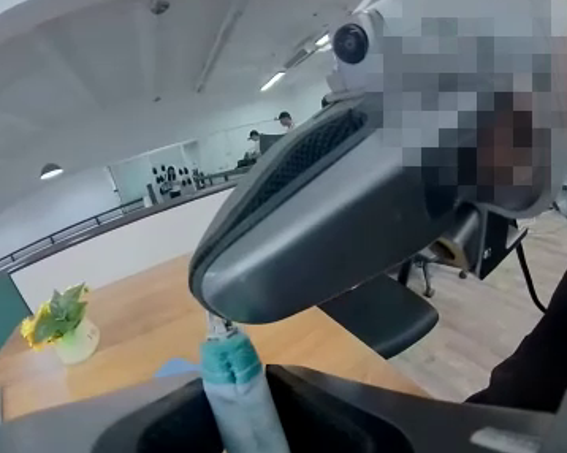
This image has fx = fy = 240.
point (x=247, y=111) distance from lens: 5366 millimetres
farther from camera (point (x=54, y=317) vs point (x=124, y=257)): Point (x=124, y=257)
point (x=163, y=243) to point (x=121, y=232) straight line: 170 millimetres
point (x=220, y=129) z distance from camera: 5148 millimetres
